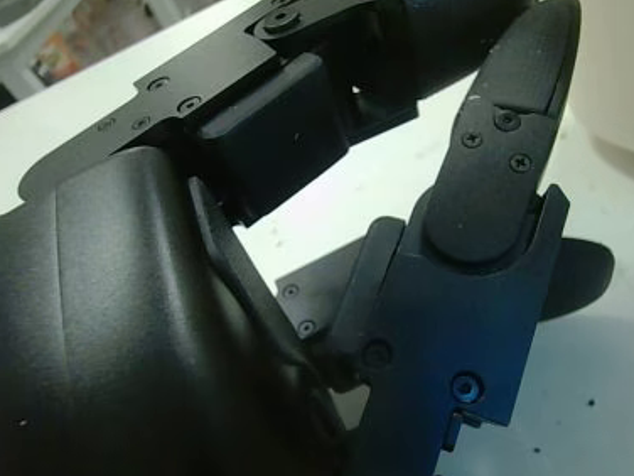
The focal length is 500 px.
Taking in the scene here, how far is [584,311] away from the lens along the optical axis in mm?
127

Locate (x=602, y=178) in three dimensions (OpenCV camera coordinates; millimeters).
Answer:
(92, -19, 159)

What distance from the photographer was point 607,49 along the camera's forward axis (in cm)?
13.4

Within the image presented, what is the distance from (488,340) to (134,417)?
1.89 inches

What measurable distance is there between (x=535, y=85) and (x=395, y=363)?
0.051 m

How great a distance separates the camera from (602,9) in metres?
0.129

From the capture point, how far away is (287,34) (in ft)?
0.328

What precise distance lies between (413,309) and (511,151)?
0.096 ft

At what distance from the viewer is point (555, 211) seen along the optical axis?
0.247 feet

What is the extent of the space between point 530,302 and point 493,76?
39 mm

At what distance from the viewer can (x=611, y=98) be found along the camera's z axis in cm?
14.2

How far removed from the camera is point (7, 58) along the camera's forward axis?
76.9 cm

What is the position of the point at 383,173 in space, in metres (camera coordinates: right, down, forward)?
(0.028, -0.027, 0.214)

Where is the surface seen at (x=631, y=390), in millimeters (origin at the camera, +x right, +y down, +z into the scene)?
(72, 35, 108)

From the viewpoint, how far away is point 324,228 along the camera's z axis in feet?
0.668

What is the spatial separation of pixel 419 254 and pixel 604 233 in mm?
96

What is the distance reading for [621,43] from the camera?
0.423 ft
